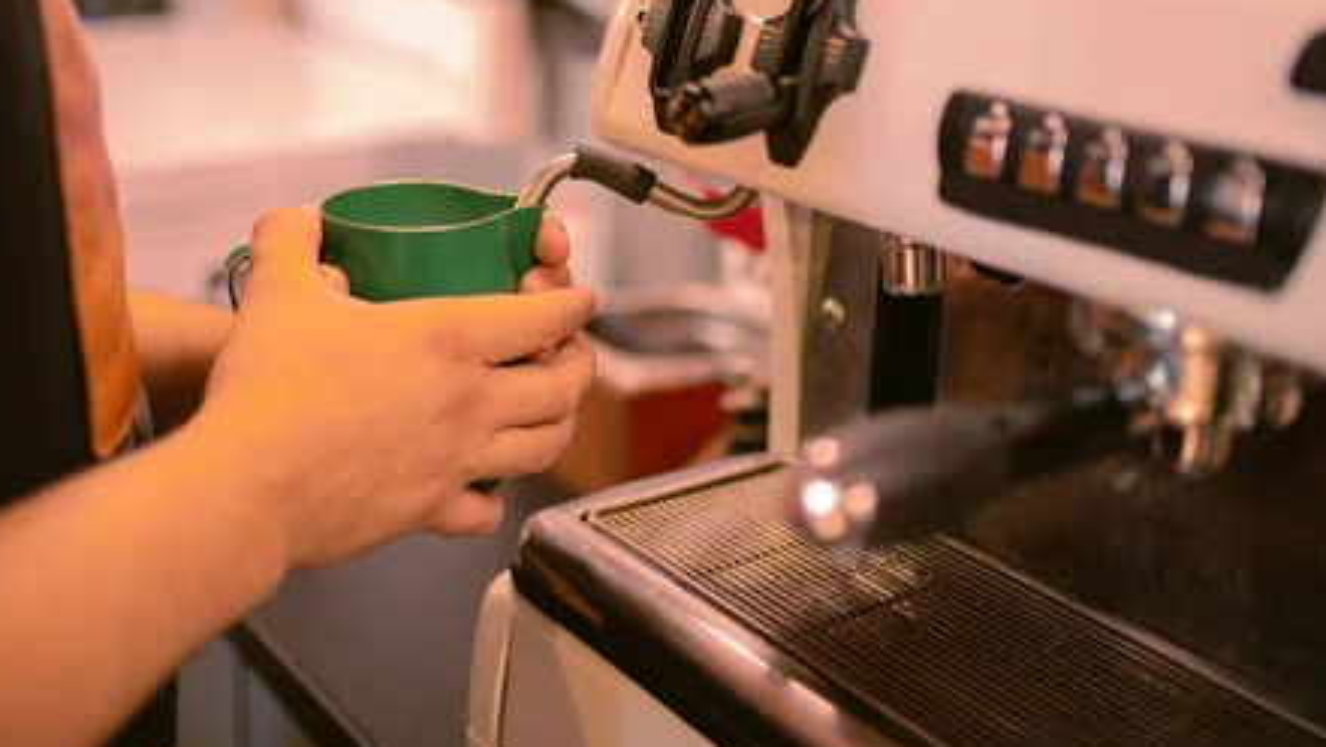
Operator: How far does the camera sit from the green cup located at column 420, row 242? Roughly is fine.
Robot: It's 104 centimeters away.
